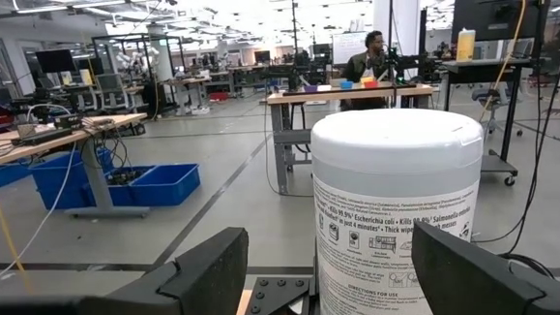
am I lined up on the large white bottle at pixel <397, 223> to within 2.3 centimeters
Answer: Nope.
How far ahead along the tool axis is the large white bottle at pixel <397, 223> from the TCP? Reply in plain English.
Answer: Something like 5.6 centimeters.
